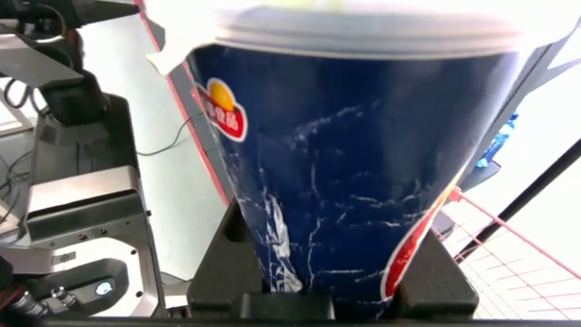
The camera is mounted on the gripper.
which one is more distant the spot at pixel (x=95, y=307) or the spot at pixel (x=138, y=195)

The spot at pixel (x=138, y=195)

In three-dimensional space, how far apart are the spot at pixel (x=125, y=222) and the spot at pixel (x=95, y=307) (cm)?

Approximately 10.5 centimetres

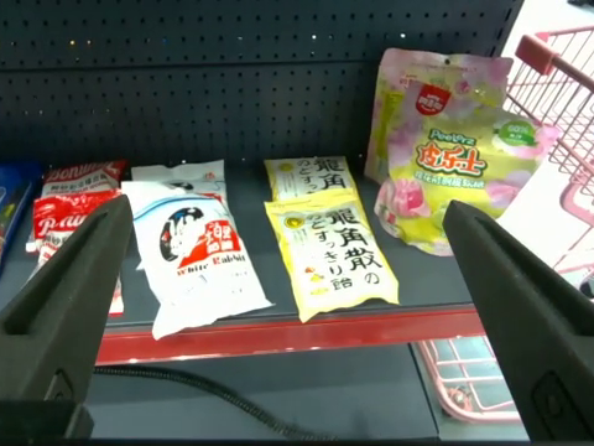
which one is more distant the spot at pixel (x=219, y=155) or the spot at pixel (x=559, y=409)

The spot at pixel (x=219, y=155)

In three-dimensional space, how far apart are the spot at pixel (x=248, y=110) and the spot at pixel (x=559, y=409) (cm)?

Approximately 55.2 centimetres

